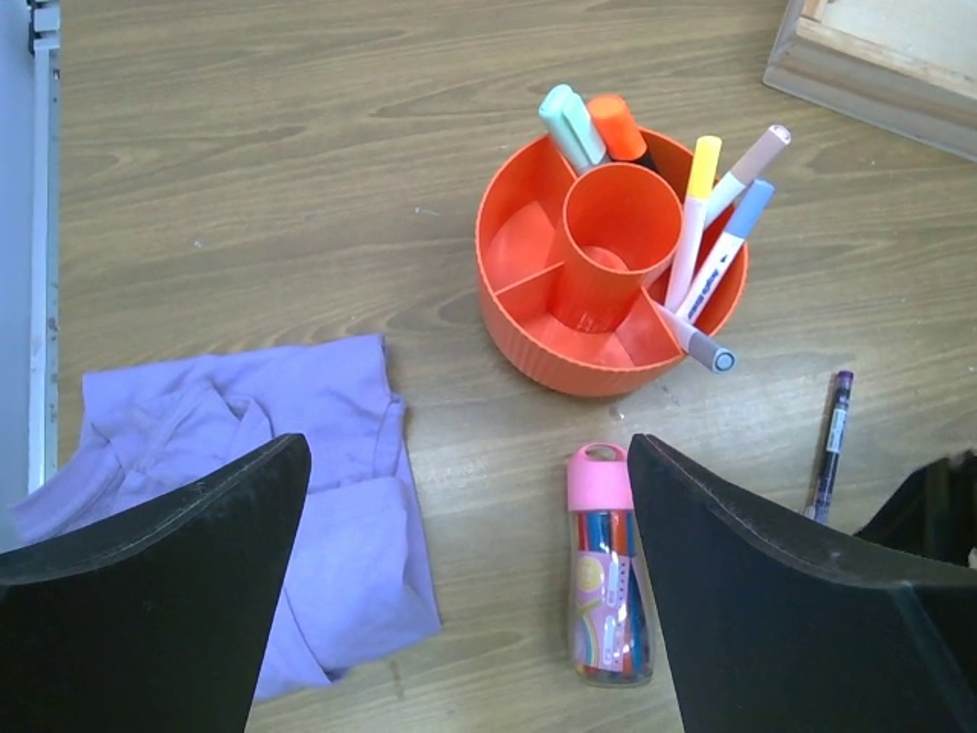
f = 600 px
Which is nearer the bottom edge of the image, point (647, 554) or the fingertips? Point (647, 554)
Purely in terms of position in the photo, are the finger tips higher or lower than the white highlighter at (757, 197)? Lower
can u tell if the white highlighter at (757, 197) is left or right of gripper Right
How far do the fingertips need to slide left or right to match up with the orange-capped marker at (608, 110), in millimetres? Right by 68 mm
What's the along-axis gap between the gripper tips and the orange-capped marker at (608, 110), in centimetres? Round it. Around 23 cm
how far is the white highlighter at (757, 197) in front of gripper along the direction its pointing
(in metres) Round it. Around 0.19 m
